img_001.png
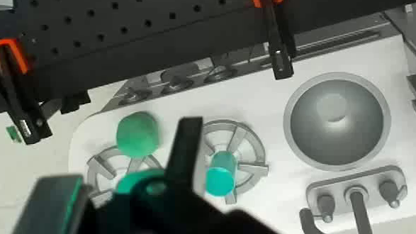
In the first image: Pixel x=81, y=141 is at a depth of 88.9 cm.
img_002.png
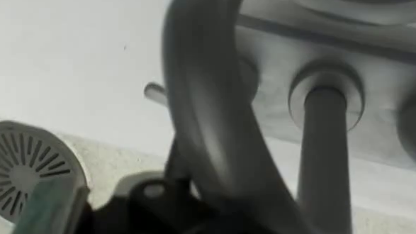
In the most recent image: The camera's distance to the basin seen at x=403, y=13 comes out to 25.6 cm.
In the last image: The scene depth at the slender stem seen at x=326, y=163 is 20.8 cm.
